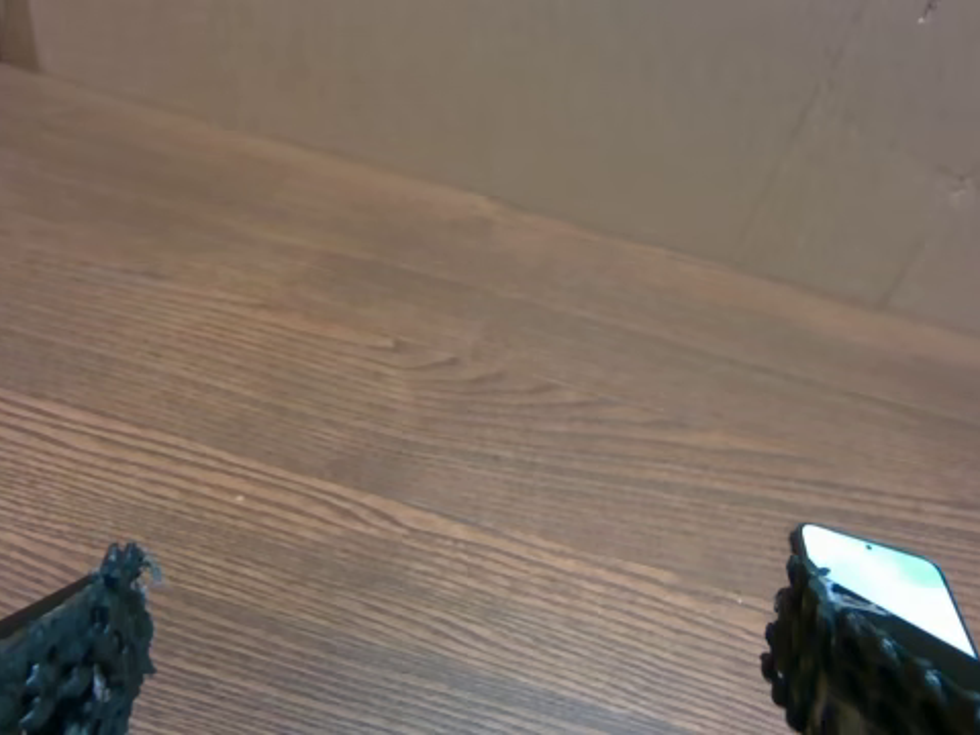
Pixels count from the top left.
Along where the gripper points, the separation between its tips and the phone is 177 millimetres.
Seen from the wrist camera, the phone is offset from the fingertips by 210 millimetres to the right.
